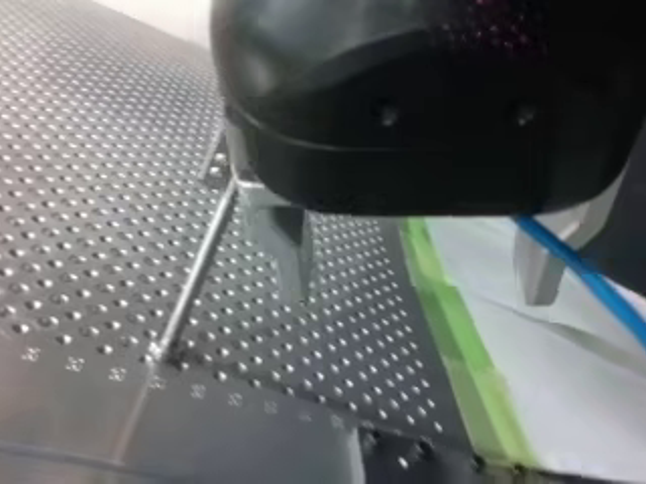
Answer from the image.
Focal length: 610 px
the perforated tabletop @ (39,152) compared to point (116,317), nearer	point (116,317)
point (188,182) z-depth	51.8cm
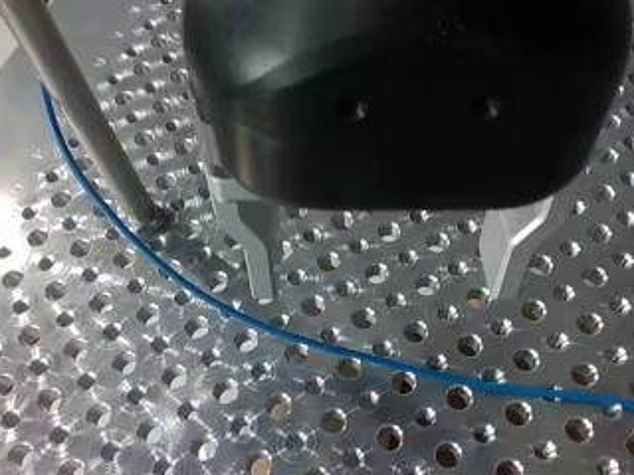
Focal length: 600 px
the thin upright metal post @ (78,103) compared to point (28,24), nearer	point (28,24)
point (631,282) z-depth	22.4cm
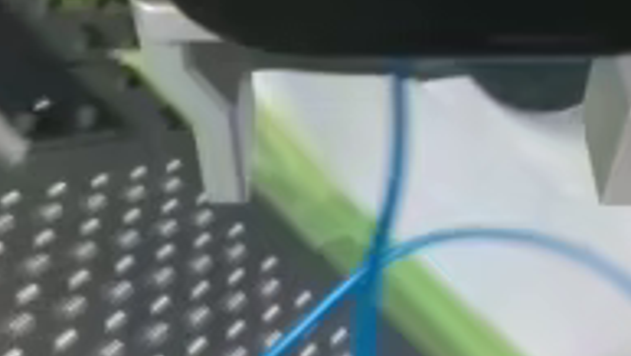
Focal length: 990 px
point (89,93) compared to point (47,210), nearer	point (47,210)
point (1,282) z-depth	31.2cm
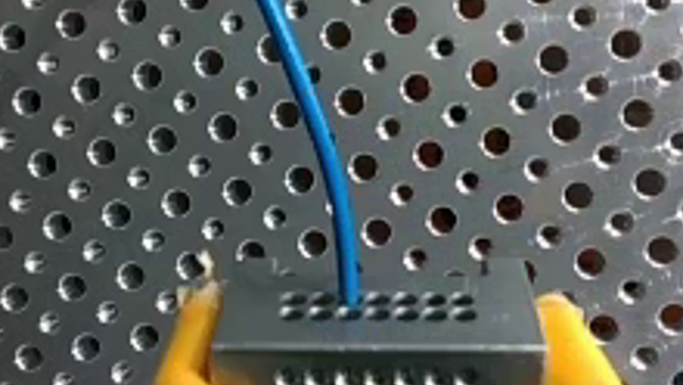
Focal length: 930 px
point (225,97) compared to the grey connector @ (380,336), nearer	the grey connector @ (380,336)
point (647,203) z-depth	26.7cm
